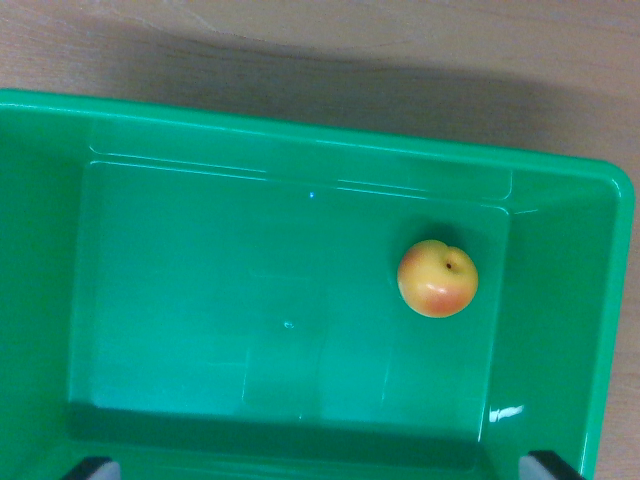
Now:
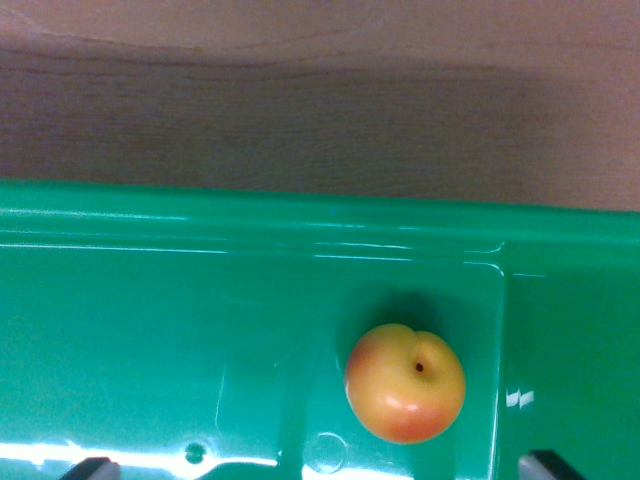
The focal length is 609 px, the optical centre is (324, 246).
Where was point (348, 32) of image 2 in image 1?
[414, 43]
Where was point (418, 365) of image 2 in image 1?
[448, 265]
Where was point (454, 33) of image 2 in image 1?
[486, 48]
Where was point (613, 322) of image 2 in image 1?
[575, 235]
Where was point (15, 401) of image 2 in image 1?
[174, 276]
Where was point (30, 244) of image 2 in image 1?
[193, 171]
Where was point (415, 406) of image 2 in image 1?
[445, 290]
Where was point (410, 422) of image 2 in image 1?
[441, 300]
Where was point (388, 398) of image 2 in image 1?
[427, 284]
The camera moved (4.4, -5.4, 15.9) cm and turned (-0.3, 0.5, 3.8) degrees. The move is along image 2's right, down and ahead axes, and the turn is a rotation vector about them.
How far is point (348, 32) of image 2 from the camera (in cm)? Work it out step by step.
Same point in image 1: (414, 43)
Lens distortion: small
Without the rotation = (414, 43) rotated by (0.3, -0.5, -3.8) degrees = (395, 34)
Shift in x = 395 − 348 = 47 px
Pixels from centre = 395 − 324 = 71 px
Depth = (focal length × move right − pixels from centre × move ahead) ÷ shift = (609 × 4.4 − 71 × 15.9) ÷ 47 = (2679.6 − 1128.9) ÷ 47 = 1550.7 ÷ 47 = 33.0 cm
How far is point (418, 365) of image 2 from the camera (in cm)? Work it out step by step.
Same point in image 1: (448, 265)
Lens distortion: small
Without the rotation = (448, 265) rotated by (0.3, -0.5, -3.8) degrees = (443, 254)
Shift in y = 254 − 365 = -111 px
Pixels from centre = 254 − 246 = 8 px
Depth = (focal length × move down − pixels from centre × move ahead) ÷ shift = (609 × (-5.4) − 8 × 15.9) ÷ (-111) = (-3288.6 − 127.2) ÷ (-111) = -3415.8 ÷ (-111) = 30.8 cm
